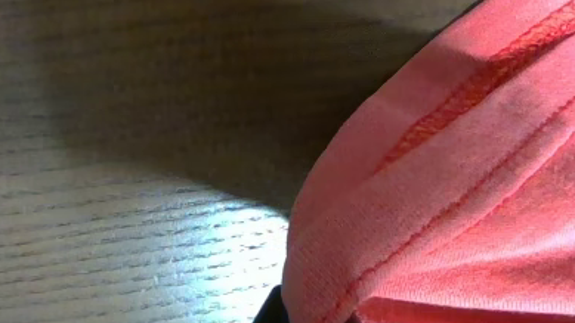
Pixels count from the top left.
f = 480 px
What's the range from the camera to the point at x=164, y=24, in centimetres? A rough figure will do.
9 cm

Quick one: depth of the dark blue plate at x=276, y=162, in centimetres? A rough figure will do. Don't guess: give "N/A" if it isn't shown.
N/A

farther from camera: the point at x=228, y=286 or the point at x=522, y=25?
The point at x=228, y=286

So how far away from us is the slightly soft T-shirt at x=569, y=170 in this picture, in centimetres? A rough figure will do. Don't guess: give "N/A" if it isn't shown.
10 cm

